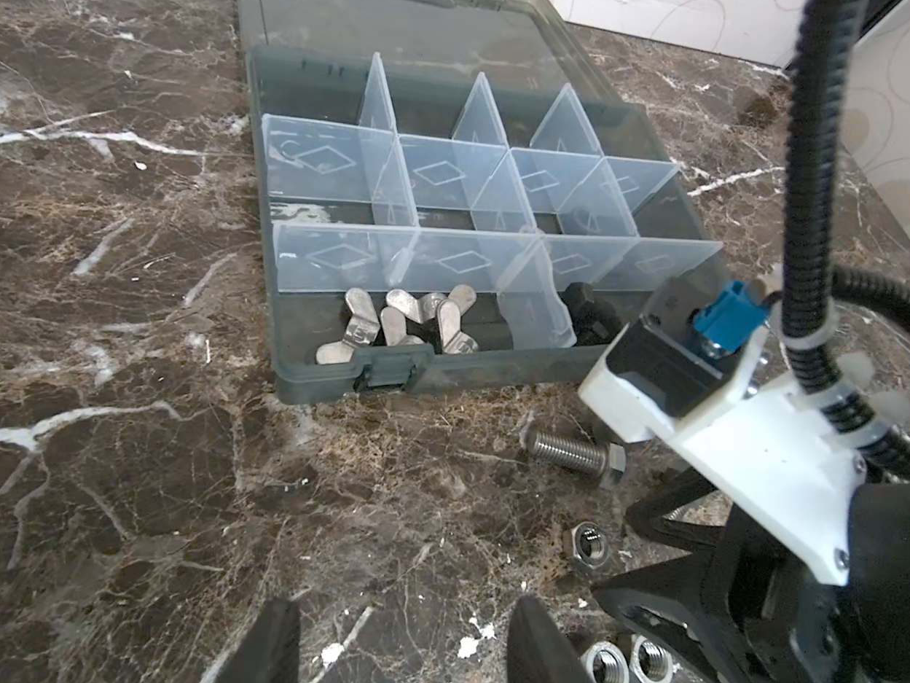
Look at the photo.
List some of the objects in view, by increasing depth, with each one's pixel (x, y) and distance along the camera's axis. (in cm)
1. black plastic part: [658, 353]; 16.0 cm
2. metal bolt: [608, 463]; 26.8 cm

